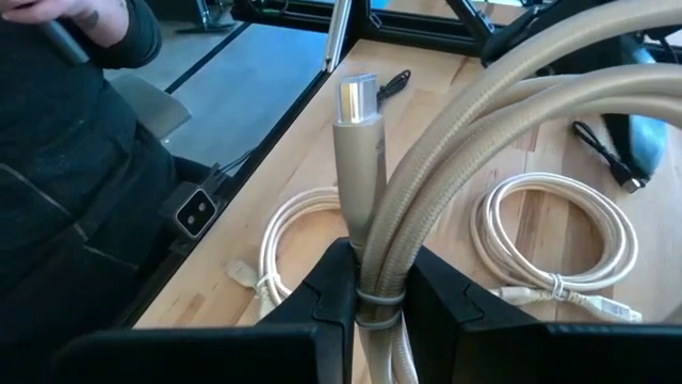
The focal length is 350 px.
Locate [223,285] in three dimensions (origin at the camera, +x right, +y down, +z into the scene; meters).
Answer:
(-0.129, 0.095, 0.356)

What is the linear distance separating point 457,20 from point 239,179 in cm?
45.3

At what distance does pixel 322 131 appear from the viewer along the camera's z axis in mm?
482

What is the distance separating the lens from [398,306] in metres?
0.091

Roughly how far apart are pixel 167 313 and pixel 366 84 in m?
0.349

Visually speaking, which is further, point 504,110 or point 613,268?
point 613,268

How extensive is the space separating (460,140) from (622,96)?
0.041 metres

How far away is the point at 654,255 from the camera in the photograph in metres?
0.332

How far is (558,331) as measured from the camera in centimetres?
3.6

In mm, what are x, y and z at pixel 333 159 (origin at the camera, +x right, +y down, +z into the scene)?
(-20, -44, 448)

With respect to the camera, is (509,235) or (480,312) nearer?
(480,312)

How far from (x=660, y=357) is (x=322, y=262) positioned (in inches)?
2.49

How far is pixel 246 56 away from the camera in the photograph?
7.260 ft

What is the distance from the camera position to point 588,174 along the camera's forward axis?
0.396 m

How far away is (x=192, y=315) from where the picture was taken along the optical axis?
0.339 meters

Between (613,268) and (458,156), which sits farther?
(613,268)

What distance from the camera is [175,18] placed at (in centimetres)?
259.7
